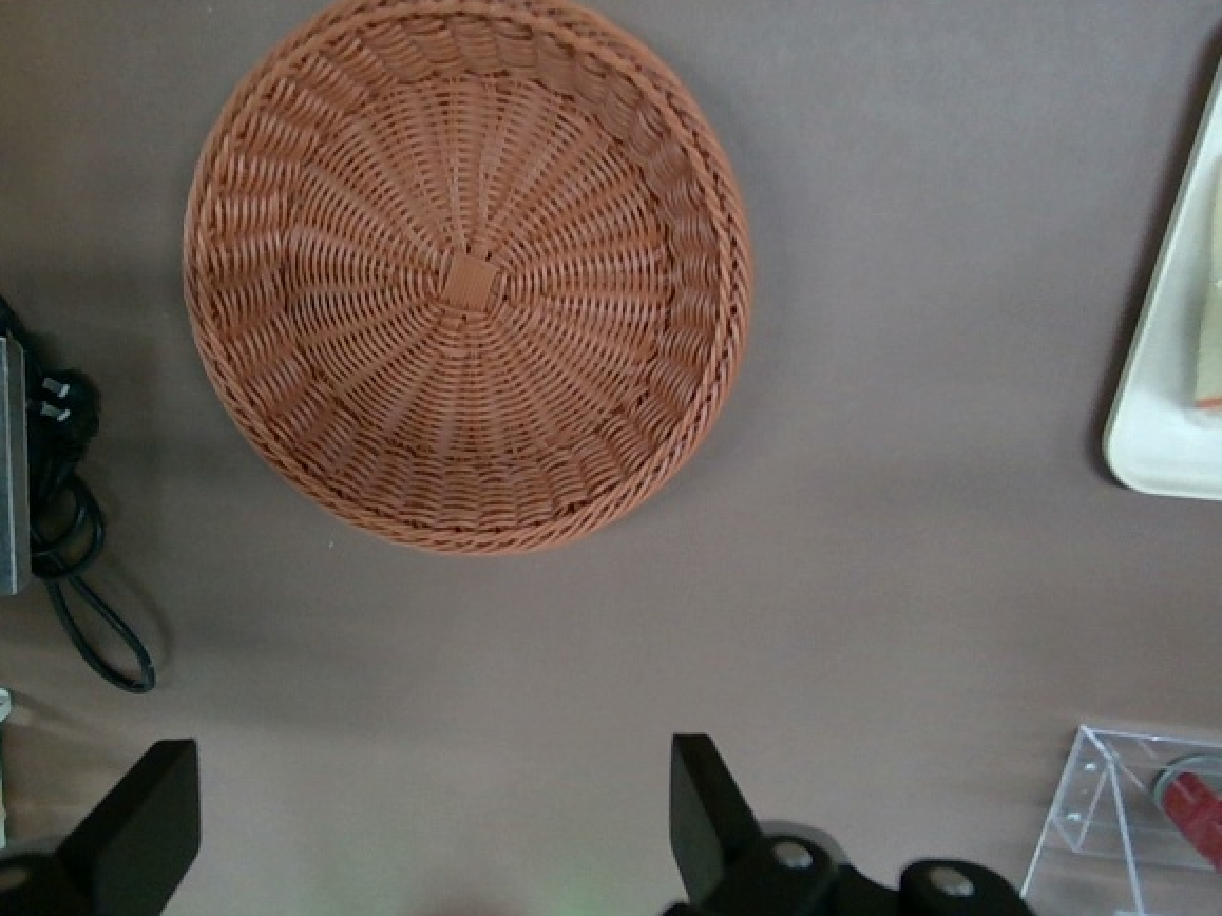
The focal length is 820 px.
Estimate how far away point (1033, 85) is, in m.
0.419
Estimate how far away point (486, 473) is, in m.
0.490
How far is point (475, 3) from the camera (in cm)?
37.9
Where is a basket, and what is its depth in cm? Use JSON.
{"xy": [469, 266], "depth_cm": 46.3}
